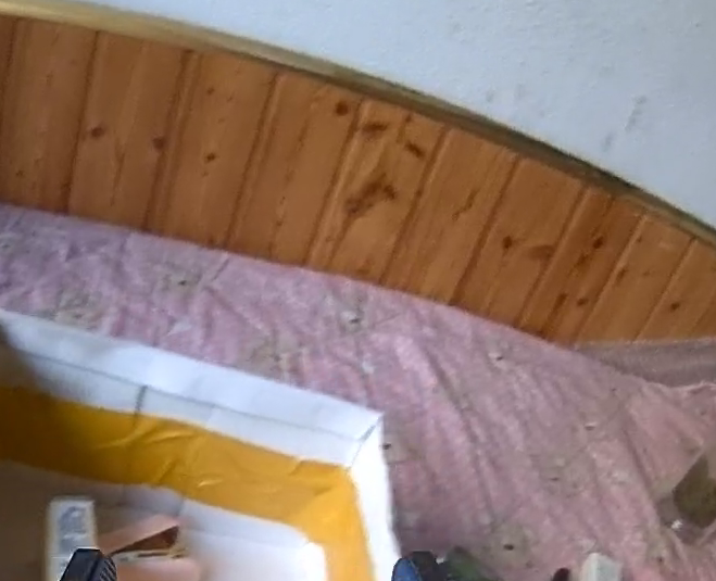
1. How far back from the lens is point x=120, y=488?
371 millimetres
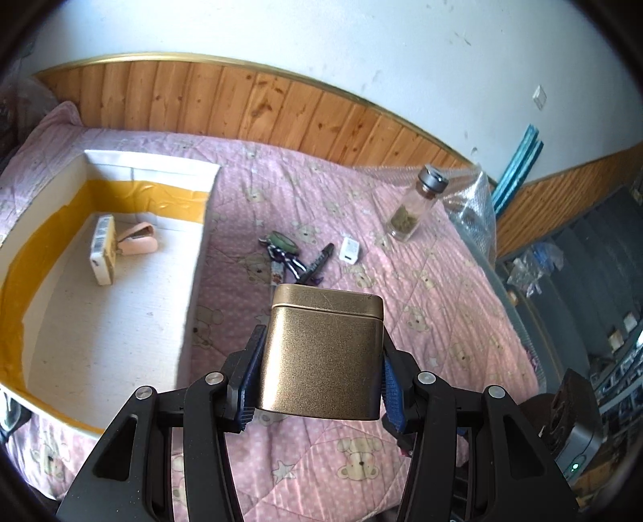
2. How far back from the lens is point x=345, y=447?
223 millimetres
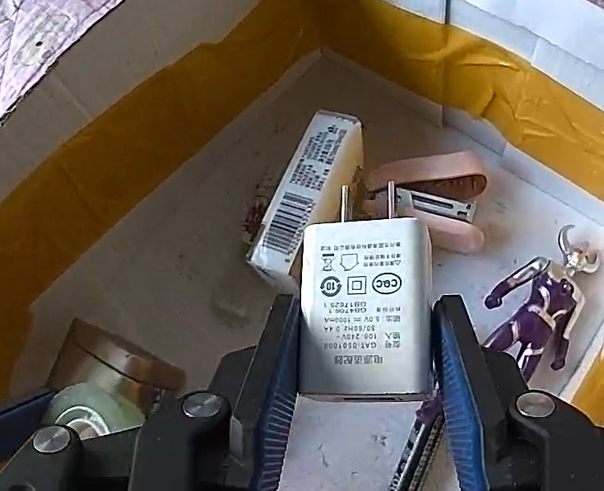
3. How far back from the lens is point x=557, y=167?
212 millimetres
